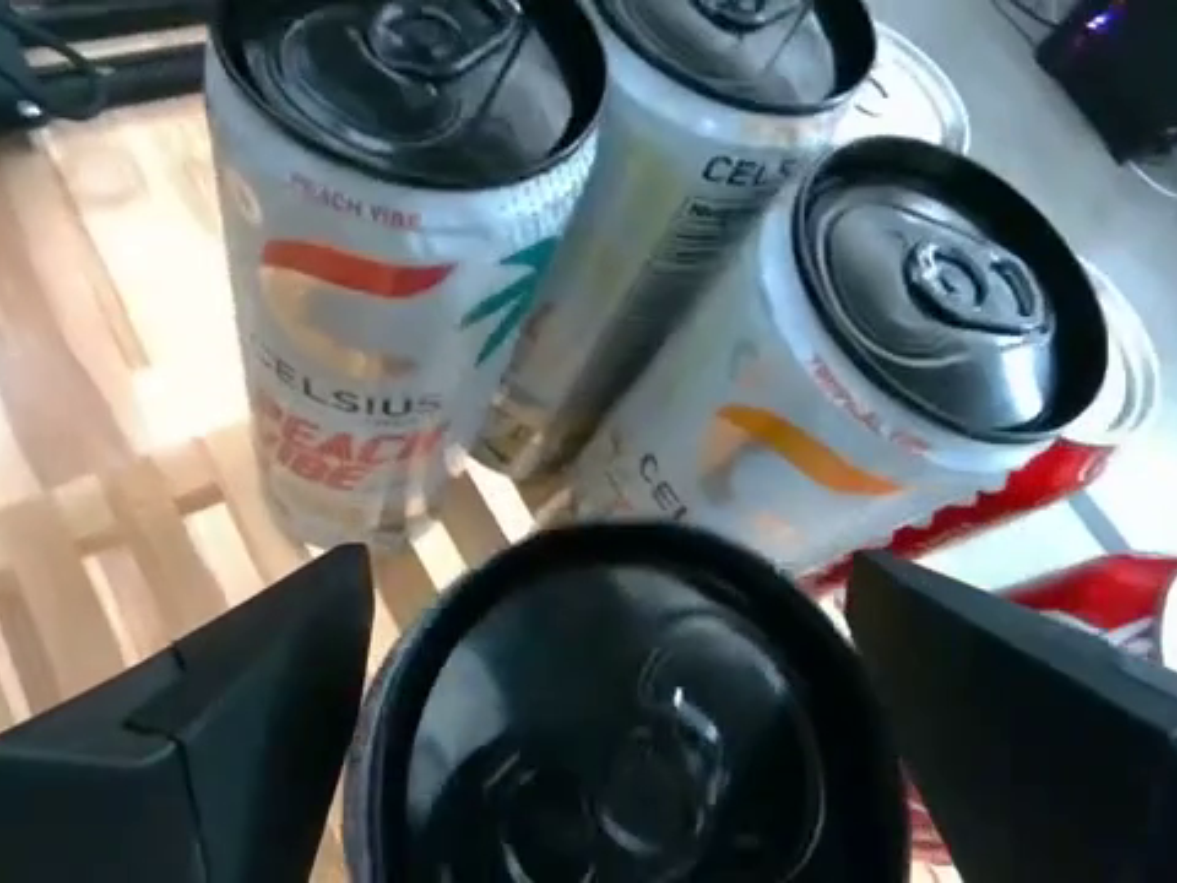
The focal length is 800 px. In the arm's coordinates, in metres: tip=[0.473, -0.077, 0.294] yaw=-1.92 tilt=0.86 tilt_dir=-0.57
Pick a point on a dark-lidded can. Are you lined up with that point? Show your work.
Dark-lidded can: at (619, 700)
Where the gripper would land if lowered straight down: (631, 576)
Offset right in the image ≈ -0.009 m
Offset up in the image ≈ -0.020 m
Image right, in the arm's axes = (cos(yaw), sin(yaw)) = (cos(-1.92), sin(-1.92)) = (-0.342, -0.940)
Image up, in the arm's axes = (-sin(yaw), cos(yaw)) = (0.940, -0.342)
Move = offset right * image right + offset up * image up = -0.009 * (-0.342, -0.940) + (-0.020) * (0.940, -0.342) = (-0.016, 0.015) m
Target = tip + move = (0.473, -0.077) + (-0.016, 0.015) = (0.457, -0.062) m
Distance to move = sqrt((-0.016)^2 + 0.015^2) = 0.022 m
Lined up (within 0.02 m)? 0.022 >= 0.02, so no
